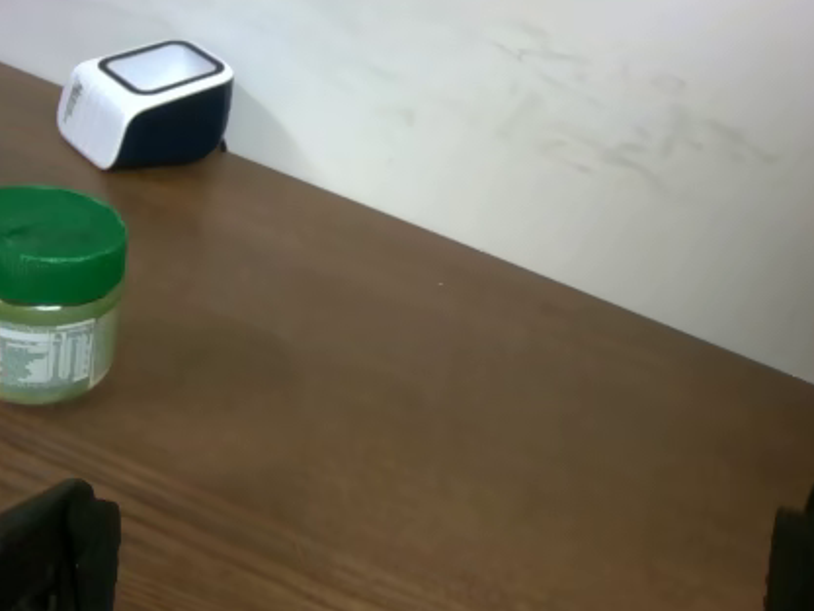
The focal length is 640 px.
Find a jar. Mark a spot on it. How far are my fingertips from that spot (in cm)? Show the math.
Where the fingertips would meet: at (410, 521), depth ≈ 9.5 cm
Jar: at (41, 235), depth ≈ 26.7 cm
Ahead = object depth − fingertip depth = 26.7 − 9.5 = 17.2 cm
Right of the fingertips ≈ -15.7 cm
Down from the fingertips ≈ -5.8 cm
Straight-line distance = √(ahead² + right² + down²) = √(17.2² + (-15.7)² + (-5.8)²) = 24.0 cm
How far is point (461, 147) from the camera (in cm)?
59.9
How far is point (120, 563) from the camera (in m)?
0.25
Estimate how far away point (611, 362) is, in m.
0.54
